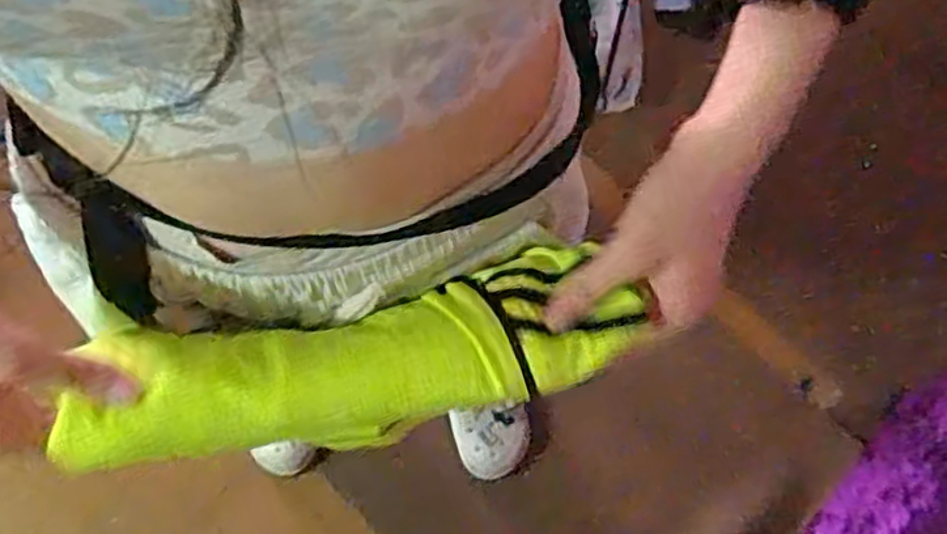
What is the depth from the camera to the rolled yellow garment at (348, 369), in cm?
41.8
